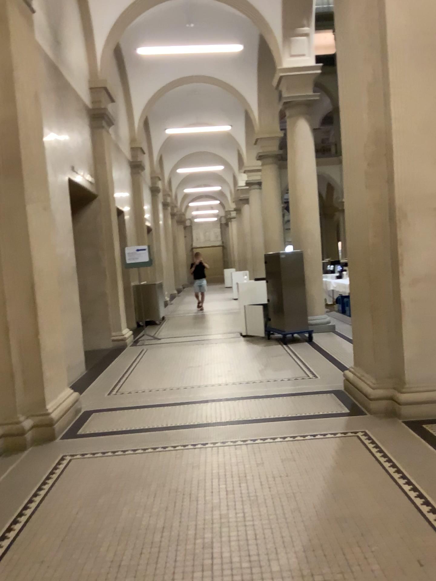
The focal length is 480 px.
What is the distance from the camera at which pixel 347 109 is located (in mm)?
4195

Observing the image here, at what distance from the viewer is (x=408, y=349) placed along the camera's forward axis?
3939 millimetres

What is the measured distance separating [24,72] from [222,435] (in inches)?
143

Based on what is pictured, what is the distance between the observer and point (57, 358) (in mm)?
4527

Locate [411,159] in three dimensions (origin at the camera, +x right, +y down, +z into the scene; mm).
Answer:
(1544, -1045, 3859)

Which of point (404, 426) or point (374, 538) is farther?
point (404, 426)

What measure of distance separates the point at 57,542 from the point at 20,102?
352 cm

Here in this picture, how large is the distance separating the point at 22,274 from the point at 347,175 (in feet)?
9.74

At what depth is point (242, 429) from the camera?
13.0ft

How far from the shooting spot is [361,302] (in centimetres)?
444

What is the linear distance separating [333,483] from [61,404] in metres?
2.68

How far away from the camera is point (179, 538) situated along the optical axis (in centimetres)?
248

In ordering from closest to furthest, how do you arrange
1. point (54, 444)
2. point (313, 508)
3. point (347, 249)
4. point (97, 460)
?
point (313, 508)
point (97, 460)
point (54, 444)
point (347, 249)

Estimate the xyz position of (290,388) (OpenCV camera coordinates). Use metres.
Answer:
(0.74, 1.02, 4.92)

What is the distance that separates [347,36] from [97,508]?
162 inches

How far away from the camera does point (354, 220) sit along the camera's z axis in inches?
170

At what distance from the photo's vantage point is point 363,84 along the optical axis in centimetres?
407

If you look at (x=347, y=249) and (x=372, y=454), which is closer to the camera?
(x=372, y=454)

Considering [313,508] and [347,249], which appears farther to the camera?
[347,249]

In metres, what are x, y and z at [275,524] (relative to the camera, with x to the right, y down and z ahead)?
(0.30, 1.25, 2.54)

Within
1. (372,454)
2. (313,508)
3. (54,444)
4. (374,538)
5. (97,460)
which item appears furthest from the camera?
(54,444)

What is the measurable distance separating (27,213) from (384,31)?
3.38 meters

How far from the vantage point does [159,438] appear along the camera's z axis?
3.92 metres
